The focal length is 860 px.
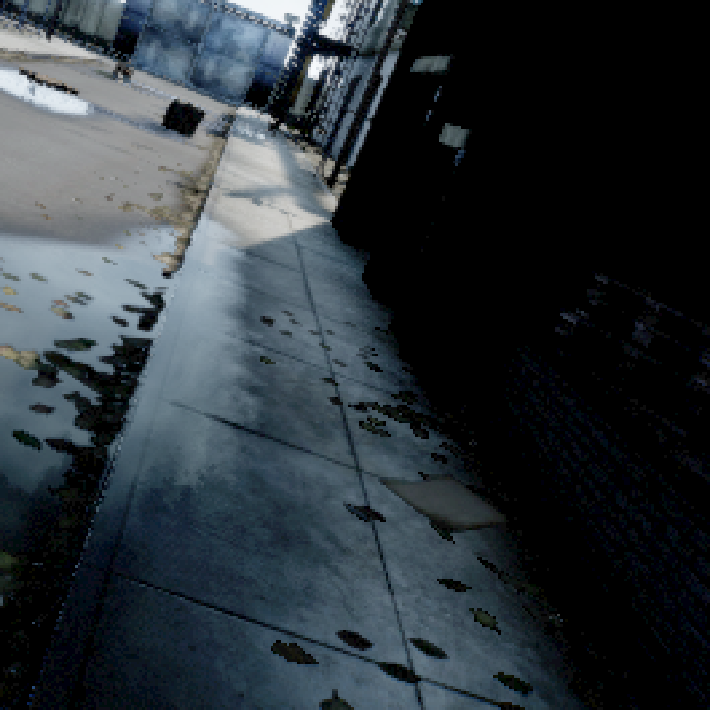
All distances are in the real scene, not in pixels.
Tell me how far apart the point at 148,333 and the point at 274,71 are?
5446 centimetres

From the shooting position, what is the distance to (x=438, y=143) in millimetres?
10641

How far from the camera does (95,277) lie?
7.75m

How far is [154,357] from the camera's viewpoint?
5.91 meters

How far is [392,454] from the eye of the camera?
614 cm

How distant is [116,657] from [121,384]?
286 centimetres

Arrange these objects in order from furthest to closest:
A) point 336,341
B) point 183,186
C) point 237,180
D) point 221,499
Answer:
point 237,180, point 183,186, point 336,341, point 221,499

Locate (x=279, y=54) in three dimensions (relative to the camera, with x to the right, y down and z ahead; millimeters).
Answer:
(-5222, -20852, 57305)

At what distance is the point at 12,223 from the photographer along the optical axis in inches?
325

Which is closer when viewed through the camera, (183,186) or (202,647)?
(202,647)

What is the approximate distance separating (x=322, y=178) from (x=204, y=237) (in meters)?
15.7

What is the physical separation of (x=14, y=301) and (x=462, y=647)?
4147 mm

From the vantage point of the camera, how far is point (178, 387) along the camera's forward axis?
18.4 ft

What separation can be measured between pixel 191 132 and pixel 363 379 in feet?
59.7

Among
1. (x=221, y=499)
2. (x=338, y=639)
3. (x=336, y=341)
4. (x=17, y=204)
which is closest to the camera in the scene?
(x=338, y=639)

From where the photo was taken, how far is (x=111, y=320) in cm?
686

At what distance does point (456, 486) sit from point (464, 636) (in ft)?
6.00

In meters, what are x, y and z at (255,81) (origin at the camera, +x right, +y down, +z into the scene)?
(-6.94, -19.11, 57.68)

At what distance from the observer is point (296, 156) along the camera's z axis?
2981cm

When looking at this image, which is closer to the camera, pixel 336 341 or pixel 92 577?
pixel 92 577

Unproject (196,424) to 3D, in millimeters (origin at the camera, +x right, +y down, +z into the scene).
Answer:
(-969, 408, 5188)

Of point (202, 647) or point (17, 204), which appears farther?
point (17, 204)

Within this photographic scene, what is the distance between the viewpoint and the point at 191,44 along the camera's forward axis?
185 feet
